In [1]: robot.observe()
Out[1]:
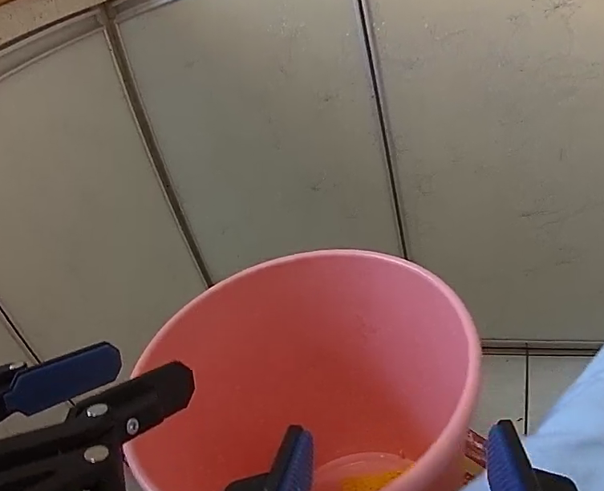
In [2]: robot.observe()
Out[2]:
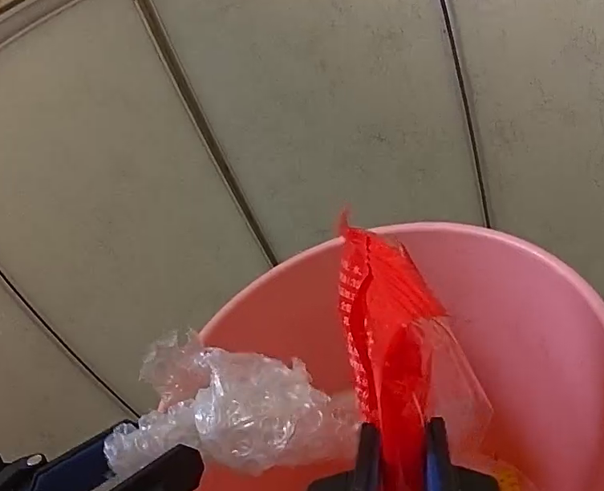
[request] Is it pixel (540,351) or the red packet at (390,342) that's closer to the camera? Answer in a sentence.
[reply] The red packet at (390,342) is in front.
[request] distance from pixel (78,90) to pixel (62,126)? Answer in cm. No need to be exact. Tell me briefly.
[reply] Somewhere around 5 cm.
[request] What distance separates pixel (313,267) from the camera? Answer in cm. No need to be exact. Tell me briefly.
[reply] Approximately 29 cm.
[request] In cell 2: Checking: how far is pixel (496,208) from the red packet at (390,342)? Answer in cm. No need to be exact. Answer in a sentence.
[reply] The distance is about 56 cm.
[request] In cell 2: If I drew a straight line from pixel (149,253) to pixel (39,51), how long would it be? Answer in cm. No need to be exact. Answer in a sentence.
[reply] My estimate is 30 cm.
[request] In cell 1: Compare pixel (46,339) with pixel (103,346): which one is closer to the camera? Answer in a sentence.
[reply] Pixel (103,346) is in front.
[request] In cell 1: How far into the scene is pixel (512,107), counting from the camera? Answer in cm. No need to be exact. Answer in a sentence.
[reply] It's 56 cm away.
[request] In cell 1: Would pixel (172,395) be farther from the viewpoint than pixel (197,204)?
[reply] nope
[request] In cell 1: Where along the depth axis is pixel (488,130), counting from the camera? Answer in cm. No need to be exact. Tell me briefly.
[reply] Depth: 58 cm.
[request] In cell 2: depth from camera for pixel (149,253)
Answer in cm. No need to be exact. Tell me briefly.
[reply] 64 cm, roughly.
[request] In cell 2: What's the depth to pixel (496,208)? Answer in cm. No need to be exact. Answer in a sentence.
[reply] I'd estimate 62 cm.
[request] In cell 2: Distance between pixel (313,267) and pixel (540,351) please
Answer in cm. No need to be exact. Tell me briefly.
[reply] Best guess: 14 cm.
